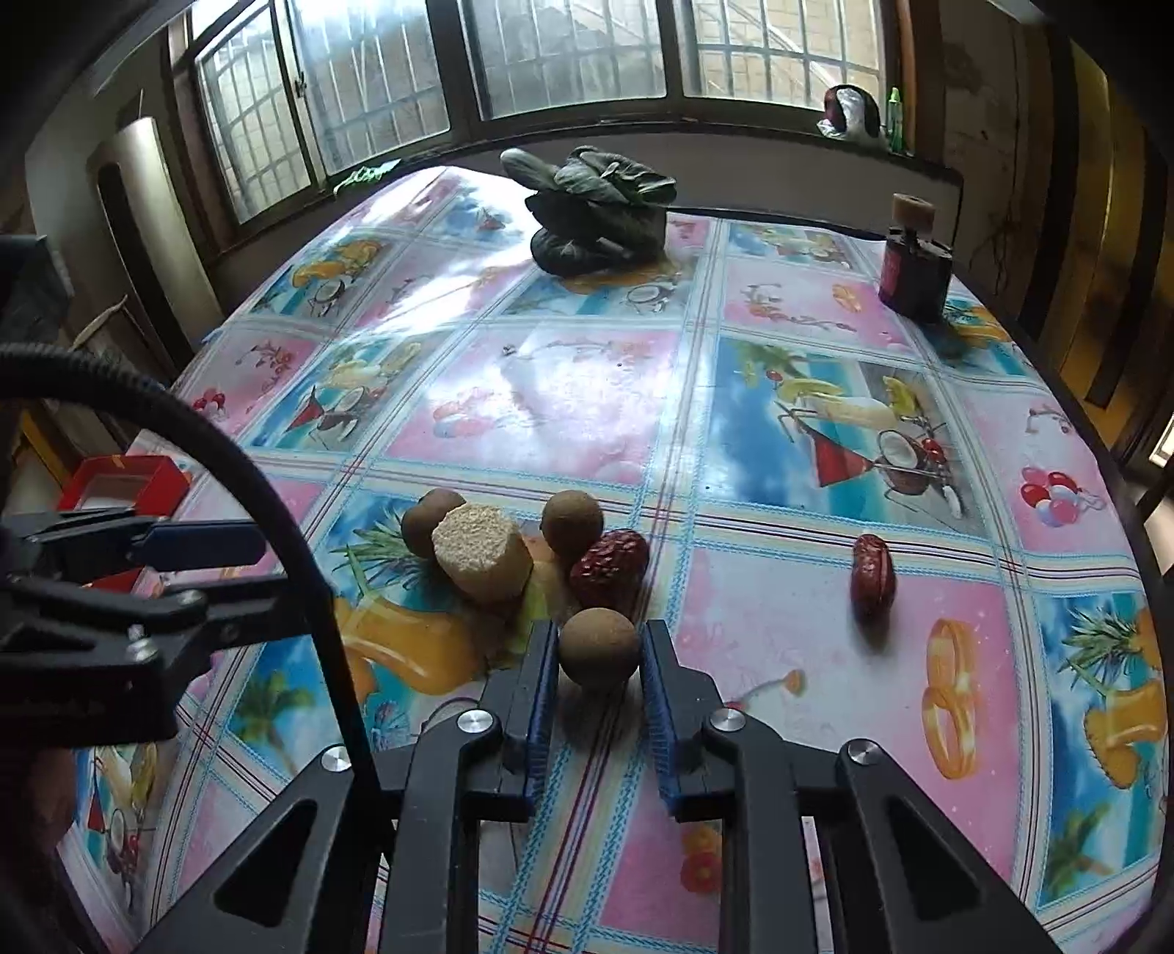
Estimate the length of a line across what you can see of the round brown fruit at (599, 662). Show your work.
True span ~ 2.3 cm
Opposite edges: (597, 608), (601, 692)
Apparent span = sqrt((601 - 597)**2 + (692 - 608)**2) = 84 px
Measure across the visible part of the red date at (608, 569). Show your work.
True span ~ 2.1 cm
Opposite edges: (578, 561), (643, 579)
Apparent span = sqrt((643 - 578)**2 + (579 - 561)**2) = 67 px
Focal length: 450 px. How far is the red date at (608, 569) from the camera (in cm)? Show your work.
Depth = focal length * true span / apparent span = 450 * 2.1 / 67 = 14.1 cm
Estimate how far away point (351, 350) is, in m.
0.30
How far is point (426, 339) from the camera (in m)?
0.29
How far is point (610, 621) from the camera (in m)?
0.12
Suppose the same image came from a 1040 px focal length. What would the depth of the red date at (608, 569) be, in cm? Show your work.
Depth = focal length * true span / apparent span = 1040 * 2.1 / 67 = 32.6 cm
